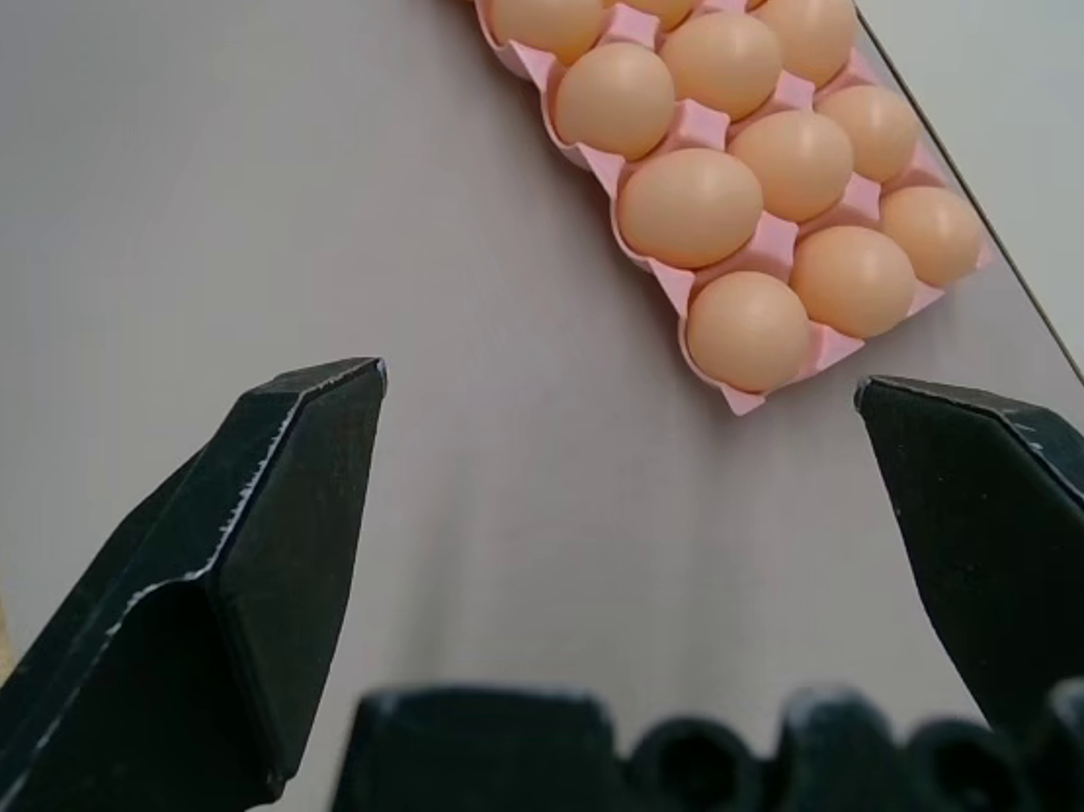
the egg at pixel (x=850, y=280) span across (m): 0.040
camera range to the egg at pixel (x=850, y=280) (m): 0.255
